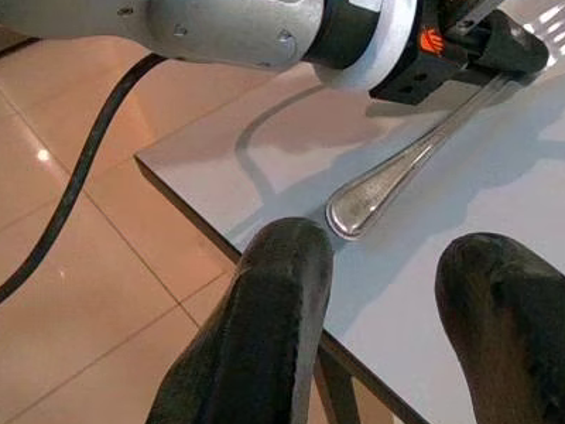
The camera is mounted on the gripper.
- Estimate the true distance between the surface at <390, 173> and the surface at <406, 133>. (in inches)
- Around 1.2 inches
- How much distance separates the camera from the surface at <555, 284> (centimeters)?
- Around 7.2 centimeters
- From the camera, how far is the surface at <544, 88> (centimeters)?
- Around 29.7 centimeters
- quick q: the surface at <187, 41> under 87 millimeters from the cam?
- No
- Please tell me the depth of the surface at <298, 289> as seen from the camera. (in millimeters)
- Around 73 millimeters
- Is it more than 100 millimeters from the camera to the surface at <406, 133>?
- Yes
